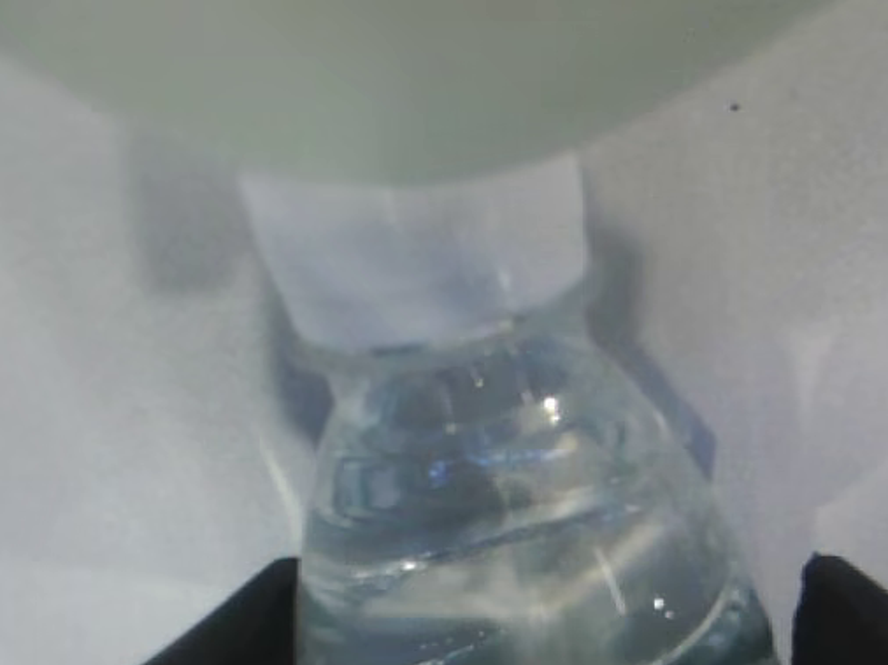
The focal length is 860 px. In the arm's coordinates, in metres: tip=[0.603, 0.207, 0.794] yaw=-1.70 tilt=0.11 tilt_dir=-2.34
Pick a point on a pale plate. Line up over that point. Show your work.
Pale plate: pixel (416, 72)
Going straight down, the gripper lands at: (546, 539)
Error right in the image ≈ -0.017 m
Error up in the image ≈ 0.070 m
Image right, in the arm's axes = (cos(yaw), sin(yaw)) = (cos(-1.70), sin(-1.70)) = (-0.129, -0.992)
Image up, in the arm's axes = (-sin(yaw), cos(yaw)) = (0.992, -0.129)
Move = error right * image right + error up * image up = -0.017 * (-0.129, -0.992) + 0.070 * (0.992, -0.129) = (0.072, 0.008) m
Goal = tip + move = (0.603, 0.207) + (0.072, 0.008) = (0.675, 0.215) m
Distance to move = sqrt(0.072^2 + 0.008^2) = 0.072 m
Already lined up (within 0.02 m)? 0.072 >= 0.02, so no
